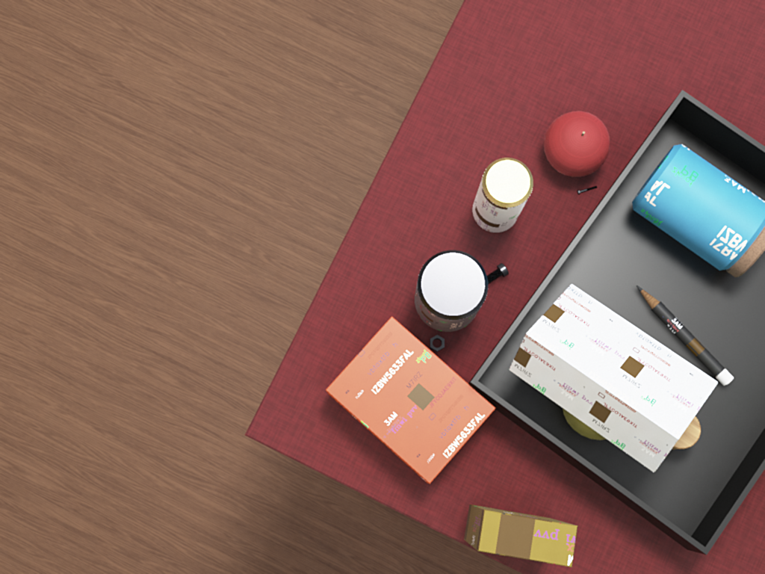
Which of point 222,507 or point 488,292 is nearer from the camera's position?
point 488,292

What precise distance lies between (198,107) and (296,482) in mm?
702

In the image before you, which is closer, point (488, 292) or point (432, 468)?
point (432, 468)

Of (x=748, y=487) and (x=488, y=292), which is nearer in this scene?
(x=748, y=487)

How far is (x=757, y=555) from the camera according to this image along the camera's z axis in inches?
48.75

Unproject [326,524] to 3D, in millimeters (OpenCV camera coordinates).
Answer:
(-96, 410, 1951)

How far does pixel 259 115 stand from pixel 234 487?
67.2 centimetres

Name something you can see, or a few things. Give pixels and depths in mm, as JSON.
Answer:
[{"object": "can", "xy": [502, 194], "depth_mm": 1166}]

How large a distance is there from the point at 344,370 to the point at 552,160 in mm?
332

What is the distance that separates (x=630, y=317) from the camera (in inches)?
50.29

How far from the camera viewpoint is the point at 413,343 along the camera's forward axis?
1.21 m

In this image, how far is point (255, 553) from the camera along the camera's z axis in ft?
6.38

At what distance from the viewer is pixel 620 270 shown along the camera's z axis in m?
1.29

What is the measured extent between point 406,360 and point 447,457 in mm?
111

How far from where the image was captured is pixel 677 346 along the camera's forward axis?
4.174ft

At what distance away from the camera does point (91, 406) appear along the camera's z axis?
1984mm

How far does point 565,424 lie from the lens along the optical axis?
1.26m

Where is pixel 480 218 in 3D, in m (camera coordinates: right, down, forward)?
(0.110, -0.076, 1.262)
